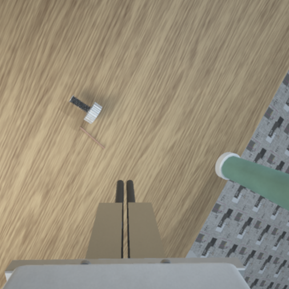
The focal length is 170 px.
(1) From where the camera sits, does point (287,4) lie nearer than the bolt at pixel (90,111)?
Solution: no
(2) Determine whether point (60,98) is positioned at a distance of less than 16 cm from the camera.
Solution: no
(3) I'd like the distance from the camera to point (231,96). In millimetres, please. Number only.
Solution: 536
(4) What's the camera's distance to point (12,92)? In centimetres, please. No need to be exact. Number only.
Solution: 32
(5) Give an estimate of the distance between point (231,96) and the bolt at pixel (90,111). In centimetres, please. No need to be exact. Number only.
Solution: 43
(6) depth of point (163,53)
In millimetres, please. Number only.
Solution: 426
